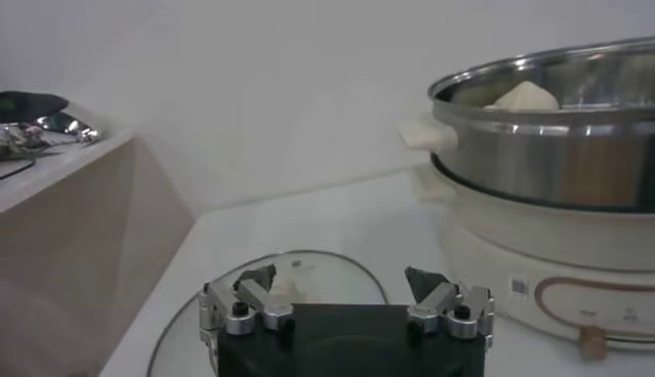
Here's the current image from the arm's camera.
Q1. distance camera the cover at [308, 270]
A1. That's 47.7 cm.

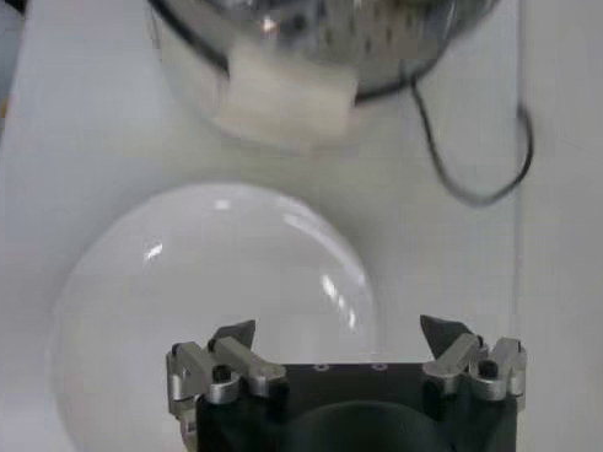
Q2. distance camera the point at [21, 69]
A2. That's 41.2 cm.

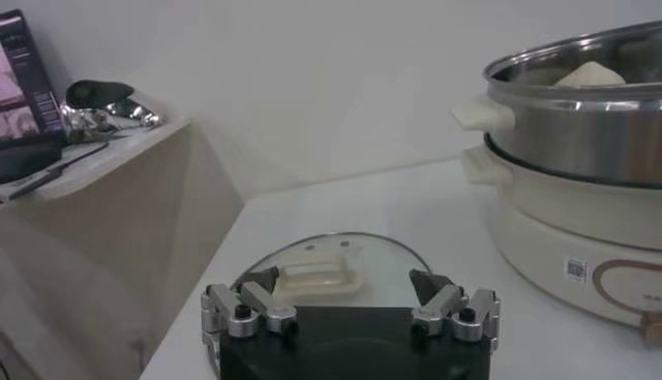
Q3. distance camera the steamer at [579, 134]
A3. That's 25.5 cm.

